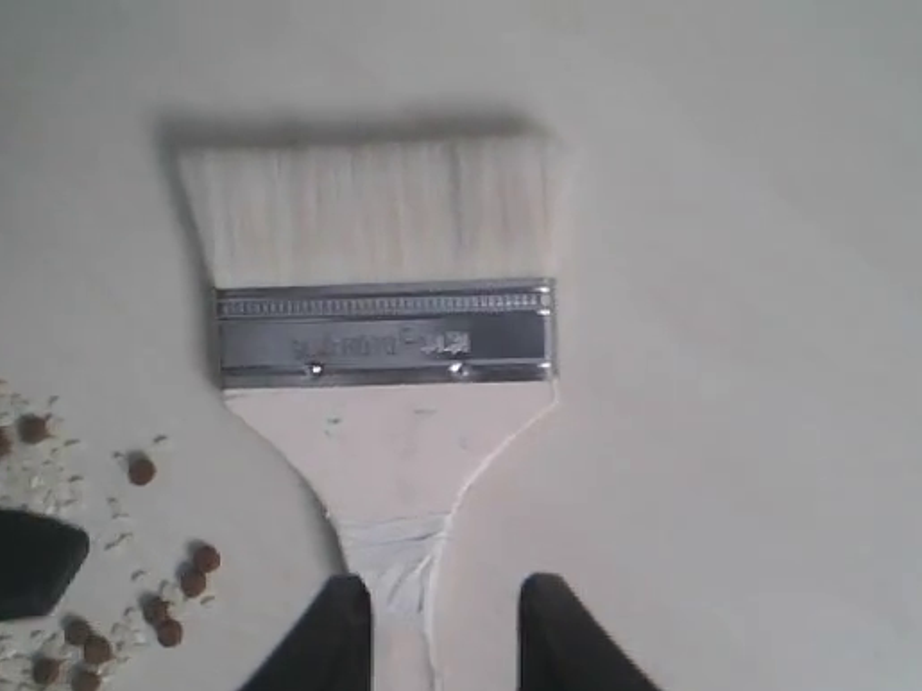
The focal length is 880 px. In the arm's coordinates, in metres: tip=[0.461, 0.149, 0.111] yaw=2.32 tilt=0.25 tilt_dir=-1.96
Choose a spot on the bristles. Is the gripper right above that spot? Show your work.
Bristles: at (375, 206)
Spot straight below the gripper: (481, 443)
Offset right in the picture ≈ -0.034 m
Offset up in the picture ≈ 0.068 m
Picture right, in the arm's axes = (cos(yaw), sin(yaw)) = (cos(2.32), sin(2.32)) = (-0.681, 0.732)
Picture up, in the arm's axes = (-sin(yaw), cos(yaw)) = (-0.732, -0.681)
Move = offset right * picture right + offset up * picture up = -0.034 * (-0.681, 0.732) + 0.068 * (-0.732, -0.681) = (-0.027, -0.071) m
Goal = tip + move = (0.461, 0.149) + (-0.027, -0.071) = (0.434, 0.078) m
Length of the move = sqrt((-0.027)^2 + (-0.071)^2) = 0.076 m
Lined up (within 0.02 m)? 0.076 >= 0.02, so no
